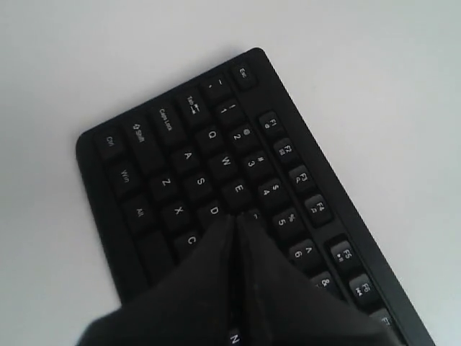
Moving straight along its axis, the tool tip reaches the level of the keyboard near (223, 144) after 4.2 in.
